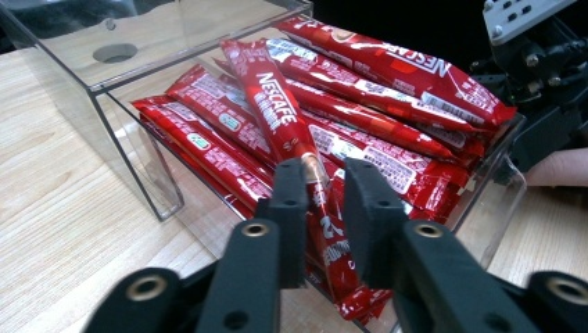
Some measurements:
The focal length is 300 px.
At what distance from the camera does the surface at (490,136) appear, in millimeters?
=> 140 millimeters.
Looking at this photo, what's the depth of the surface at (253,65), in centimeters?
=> That's 15.8 centimeters.
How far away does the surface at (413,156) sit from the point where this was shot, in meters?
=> The depth is 0.134 meters.
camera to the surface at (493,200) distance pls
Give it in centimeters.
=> Roughly 24.7 centimeters from the viewpoint.
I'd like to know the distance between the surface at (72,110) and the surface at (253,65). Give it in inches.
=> Close to 5.8 inches.
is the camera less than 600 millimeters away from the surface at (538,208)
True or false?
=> true
